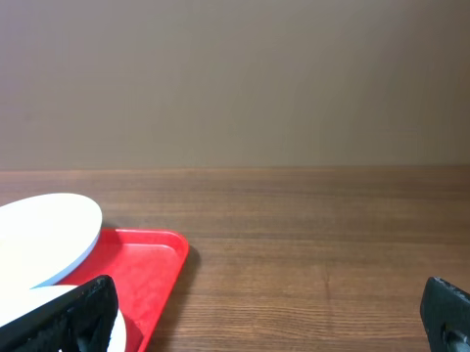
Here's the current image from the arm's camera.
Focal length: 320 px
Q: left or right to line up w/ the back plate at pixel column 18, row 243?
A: Pretty sure it's left.
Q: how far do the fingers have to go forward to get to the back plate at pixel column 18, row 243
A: 25.3 centimetres.
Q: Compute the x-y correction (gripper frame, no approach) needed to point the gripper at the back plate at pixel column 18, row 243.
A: Move 32.1 centimetres to the left and 17.5 centimetres down.
